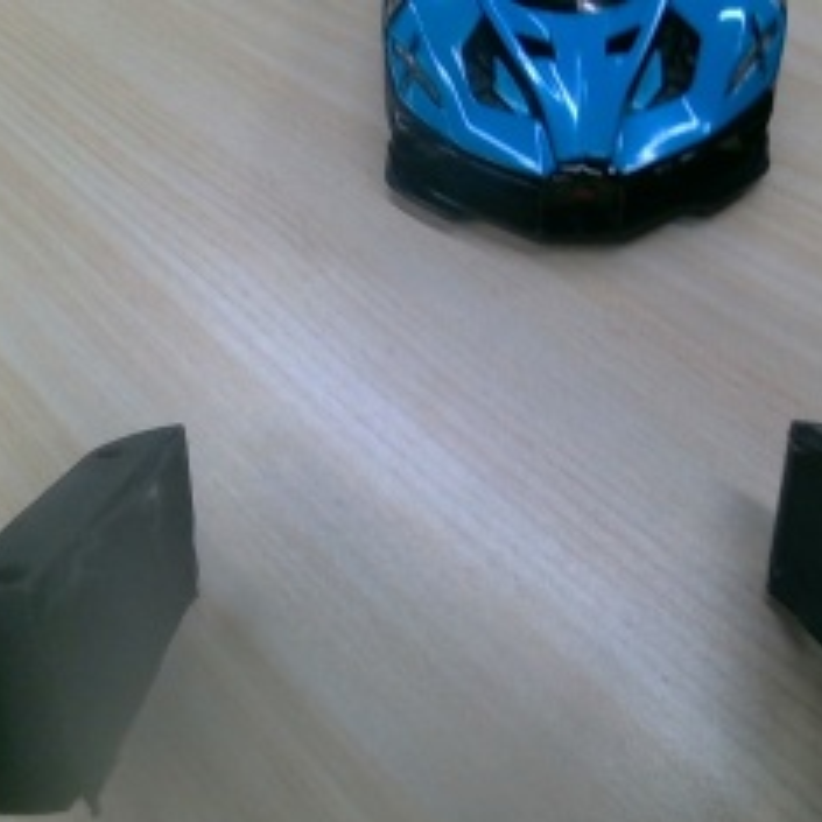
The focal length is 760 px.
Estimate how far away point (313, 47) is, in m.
0.165
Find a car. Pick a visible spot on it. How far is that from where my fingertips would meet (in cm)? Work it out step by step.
Where the fingertips would meet: pixel (475, 463), depth ≈ 11.2 cm
Car: pixel (578, 110), depth ≈ 12.3 cm
Forward = object depth - fingertip depth = 12.3 - 11.2 = 1.1 cm
Right of the fingertips ≈ 1.8 cm
Down from the fingertips ≈ -5.6 cm
Distance = √(forward² + right² + down²) = √(1.1² + 1.8² + (-5.6)²) = 6.0 cm
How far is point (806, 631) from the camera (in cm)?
9.9
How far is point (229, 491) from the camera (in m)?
0.116
